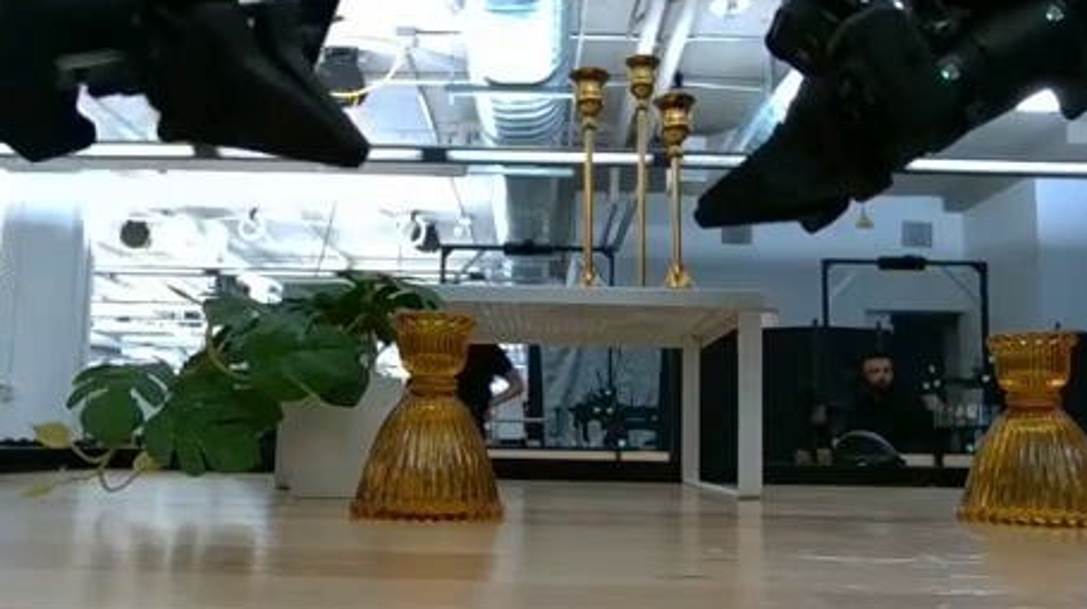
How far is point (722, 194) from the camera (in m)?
0.408
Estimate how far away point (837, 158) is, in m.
0.383
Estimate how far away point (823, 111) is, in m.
0.377
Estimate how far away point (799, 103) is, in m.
0.389
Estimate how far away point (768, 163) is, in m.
0.400
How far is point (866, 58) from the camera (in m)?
0.330
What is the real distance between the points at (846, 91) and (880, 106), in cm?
2.9
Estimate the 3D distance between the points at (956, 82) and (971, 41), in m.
0.022
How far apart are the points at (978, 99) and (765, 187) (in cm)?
11.3
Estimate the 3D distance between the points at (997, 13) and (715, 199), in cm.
16.6
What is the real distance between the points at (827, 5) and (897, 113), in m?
0.098
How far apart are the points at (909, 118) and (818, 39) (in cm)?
10.7
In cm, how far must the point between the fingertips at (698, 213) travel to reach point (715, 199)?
1.8
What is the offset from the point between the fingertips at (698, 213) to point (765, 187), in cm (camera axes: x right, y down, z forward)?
2.9, -0.9, -2.6
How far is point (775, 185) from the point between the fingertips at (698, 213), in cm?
4.4
